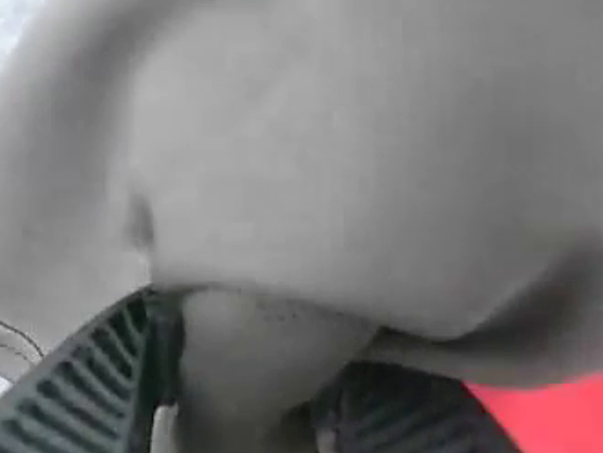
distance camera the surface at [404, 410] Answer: about 12.4 centimetres
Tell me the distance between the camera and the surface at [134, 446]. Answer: about 11.9 centimetres
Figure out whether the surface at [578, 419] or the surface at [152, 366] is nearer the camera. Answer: the surface at [152, 366]
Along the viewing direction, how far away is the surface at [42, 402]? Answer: about 12.0 centimetres
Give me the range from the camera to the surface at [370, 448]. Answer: about 11.6 centimetres
